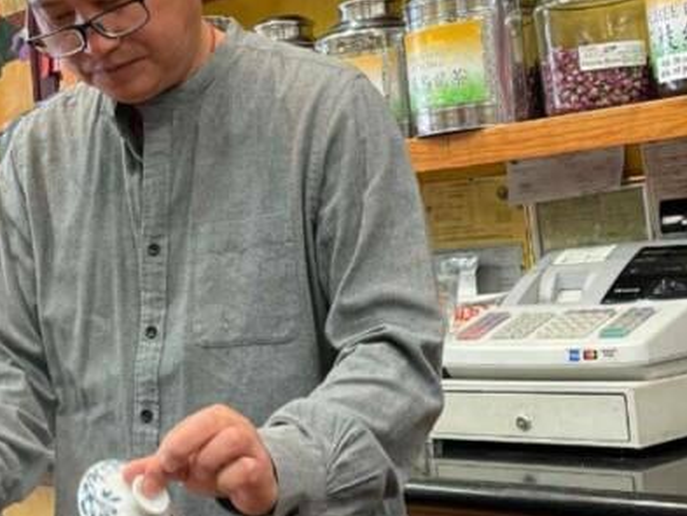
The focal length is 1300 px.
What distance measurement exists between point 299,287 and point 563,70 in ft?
2.80

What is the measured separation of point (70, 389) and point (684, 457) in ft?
2.66

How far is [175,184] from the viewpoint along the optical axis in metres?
1.26

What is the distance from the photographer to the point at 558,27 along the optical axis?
1976mm

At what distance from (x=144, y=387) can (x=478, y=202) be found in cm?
118

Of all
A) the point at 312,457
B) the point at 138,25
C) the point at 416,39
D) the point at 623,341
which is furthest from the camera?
the point at 416,39

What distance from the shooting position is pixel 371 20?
2.16 meters

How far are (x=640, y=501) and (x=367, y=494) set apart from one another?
0.52 meters

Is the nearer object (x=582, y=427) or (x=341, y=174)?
(x=341, y=174)

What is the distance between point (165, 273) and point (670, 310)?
77 cm

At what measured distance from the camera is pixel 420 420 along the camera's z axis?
1095 millimetres

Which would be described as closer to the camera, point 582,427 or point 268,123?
point 268,123

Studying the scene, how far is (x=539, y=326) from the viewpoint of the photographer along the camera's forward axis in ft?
6.02

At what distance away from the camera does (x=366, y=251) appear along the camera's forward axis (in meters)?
1.16

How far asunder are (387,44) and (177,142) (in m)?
0.94

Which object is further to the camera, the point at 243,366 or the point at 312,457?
the point at 243,366

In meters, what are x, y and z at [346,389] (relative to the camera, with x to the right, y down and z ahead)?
(0.00, 0.11, 1.06)

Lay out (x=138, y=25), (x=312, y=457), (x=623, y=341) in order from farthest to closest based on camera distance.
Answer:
(x=623, y=341) > (x=138, y=25) > (x=312, y=457)

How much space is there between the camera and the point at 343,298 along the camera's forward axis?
1164mm

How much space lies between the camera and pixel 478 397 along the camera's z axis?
1.84 meters

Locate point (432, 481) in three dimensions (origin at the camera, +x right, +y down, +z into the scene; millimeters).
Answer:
(109, 278, 1650)

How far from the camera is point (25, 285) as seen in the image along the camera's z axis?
4.41 ft

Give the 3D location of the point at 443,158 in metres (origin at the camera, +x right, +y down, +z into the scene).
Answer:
(0.15, -0.15, 2.02)
